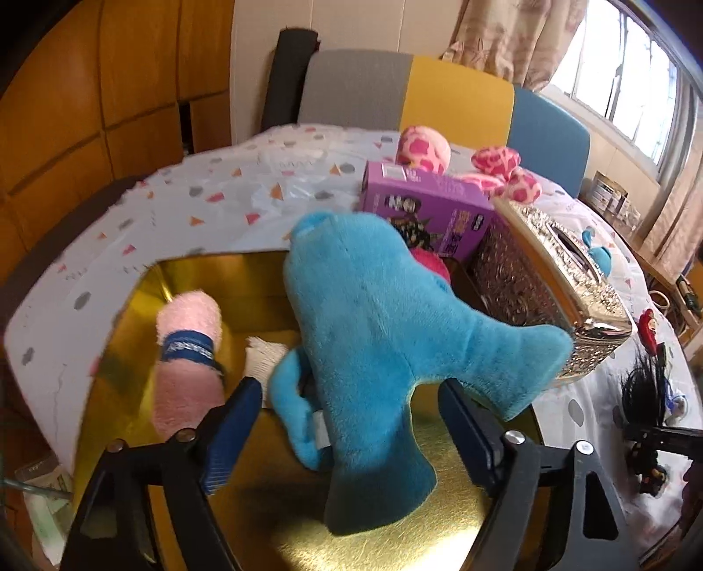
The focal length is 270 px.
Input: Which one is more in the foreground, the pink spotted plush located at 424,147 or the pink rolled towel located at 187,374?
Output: pink rolled towel
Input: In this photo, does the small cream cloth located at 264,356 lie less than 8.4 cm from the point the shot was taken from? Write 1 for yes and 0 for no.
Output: 0
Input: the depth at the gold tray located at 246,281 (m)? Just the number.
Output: 0.223
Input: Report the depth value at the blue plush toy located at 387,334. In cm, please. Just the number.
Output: 12.3
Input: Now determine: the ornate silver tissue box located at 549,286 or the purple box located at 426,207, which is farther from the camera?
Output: purple box
